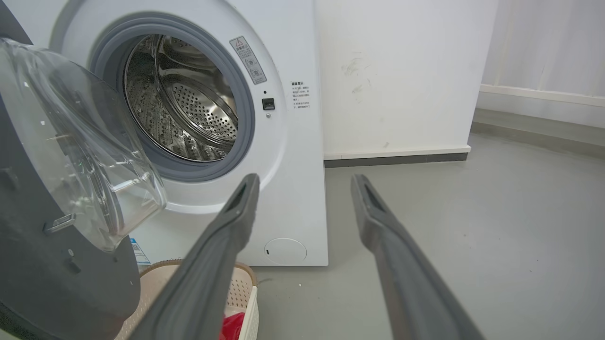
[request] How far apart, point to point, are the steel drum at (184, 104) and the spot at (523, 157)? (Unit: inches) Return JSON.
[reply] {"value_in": 59.1}
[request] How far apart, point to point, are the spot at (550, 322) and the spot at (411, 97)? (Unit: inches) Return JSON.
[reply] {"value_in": 32.4}
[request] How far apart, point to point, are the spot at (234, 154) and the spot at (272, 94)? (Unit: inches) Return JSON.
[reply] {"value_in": 6.3}
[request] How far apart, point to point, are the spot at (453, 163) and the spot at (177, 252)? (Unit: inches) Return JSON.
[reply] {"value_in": 46.7}
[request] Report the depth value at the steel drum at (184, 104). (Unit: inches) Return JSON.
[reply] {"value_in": 33.8}
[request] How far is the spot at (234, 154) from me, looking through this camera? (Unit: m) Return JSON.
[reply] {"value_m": 0.509}
